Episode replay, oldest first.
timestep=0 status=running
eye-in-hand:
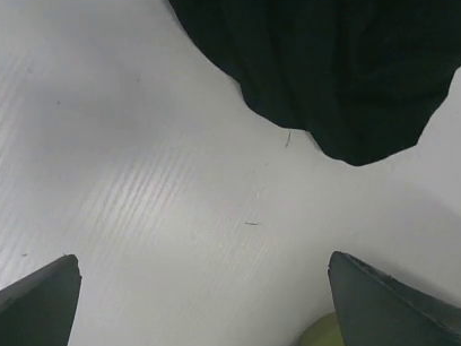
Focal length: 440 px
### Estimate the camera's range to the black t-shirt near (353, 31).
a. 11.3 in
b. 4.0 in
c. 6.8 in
a

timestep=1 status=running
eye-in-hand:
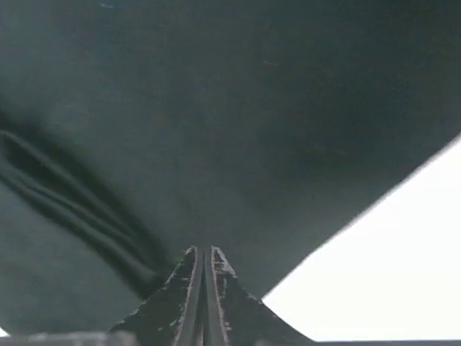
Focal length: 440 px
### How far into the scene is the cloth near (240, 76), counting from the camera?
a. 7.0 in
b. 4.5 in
a

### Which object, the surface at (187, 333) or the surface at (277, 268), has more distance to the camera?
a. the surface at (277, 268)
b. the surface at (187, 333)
a

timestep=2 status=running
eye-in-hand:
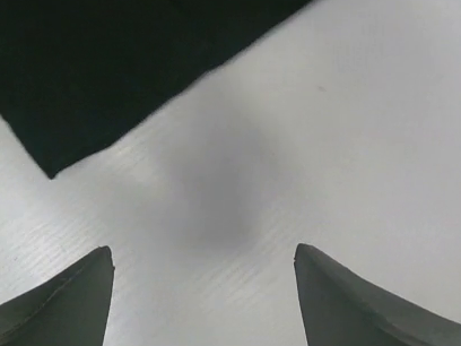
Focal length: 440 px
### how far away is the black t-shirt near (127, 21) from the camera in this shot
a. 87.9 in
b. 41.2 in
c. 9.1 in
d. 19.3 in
c

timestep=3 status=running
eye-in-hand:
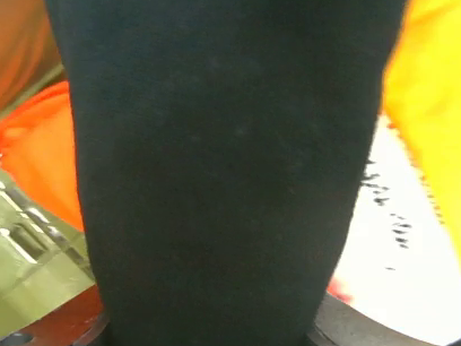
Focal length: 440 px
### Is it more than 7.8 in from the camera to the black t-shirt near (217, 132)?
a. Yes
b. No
b

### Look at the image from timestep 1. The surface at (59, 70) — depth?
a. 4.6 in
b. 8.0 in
b

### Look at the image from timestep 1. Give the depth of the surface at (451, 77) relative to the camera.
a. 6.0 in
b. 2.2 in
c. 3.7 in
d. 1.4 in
a

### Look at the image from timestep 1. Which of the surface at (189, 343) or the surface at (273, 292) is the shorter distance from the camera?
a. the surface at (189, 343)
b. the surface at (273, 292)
a

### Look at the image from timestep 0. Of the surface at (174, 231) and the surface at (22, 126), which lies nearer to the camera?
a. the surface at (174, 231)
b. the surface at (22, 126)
b

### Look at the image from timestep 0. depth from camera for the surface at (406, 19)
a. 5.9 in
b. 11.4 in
b

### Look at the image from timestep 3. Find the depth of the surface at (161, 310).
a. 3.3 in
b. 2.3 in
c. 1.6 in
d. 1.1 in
a

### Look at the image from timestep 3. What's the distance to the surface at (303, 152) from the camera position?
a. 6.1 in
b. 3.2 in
b

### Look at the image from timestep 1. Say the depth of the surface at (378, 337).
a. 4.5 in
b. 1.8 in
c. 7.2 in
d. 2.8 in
c

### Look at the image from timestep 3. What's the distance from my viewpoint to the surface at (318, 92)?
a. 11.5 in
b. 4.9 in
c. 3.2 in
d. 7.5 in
c

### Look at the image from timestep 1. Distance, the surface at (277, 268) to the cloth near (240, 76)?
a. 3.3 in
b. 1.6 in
a

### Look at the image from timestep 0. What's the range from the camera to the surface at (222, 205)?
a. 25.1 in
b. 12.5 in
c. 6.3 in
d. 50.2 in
b

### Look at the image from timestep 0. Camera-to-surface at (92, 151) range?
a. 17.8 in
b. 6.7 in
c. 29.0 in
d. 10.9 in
d

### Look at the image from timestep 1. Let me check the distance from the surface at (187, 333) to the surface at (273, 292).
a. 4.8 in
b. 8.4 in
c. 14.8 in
a

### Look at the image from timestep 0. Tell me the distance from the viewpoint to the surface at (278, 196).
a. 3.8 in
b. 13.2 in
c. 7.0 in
b

